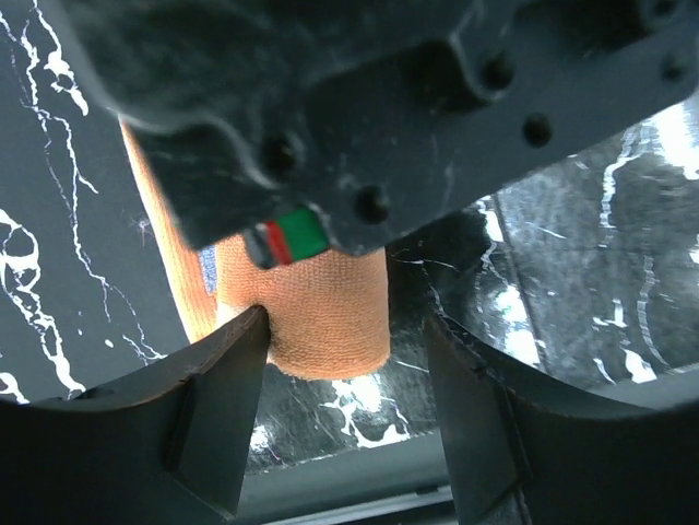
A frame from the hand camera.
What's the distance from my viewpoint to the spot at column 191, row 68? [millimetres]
30
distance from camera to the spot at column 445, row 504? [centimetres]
19.1
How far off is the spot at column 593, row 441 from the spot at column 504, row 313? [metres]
0.119
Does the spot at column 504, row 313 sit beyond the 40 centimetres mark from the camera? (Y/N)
N
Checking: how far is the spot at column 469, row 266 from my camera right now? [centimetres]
16.2
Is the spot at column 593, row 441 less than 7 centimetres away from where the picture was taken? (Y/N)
Y
